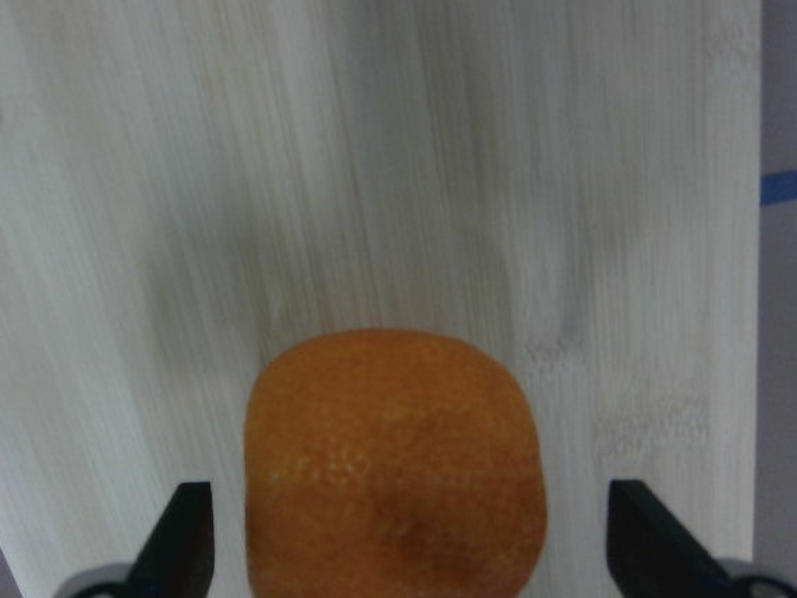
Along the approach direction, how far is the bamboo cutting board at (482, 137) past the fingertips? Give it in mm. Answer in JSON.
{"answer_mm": 9}
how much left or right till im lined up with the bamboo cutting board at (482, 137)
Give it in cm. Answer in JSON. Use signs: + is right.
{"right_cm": 2.0}
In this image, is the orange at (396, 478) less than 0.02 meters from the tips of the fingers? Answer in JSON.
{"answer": false}
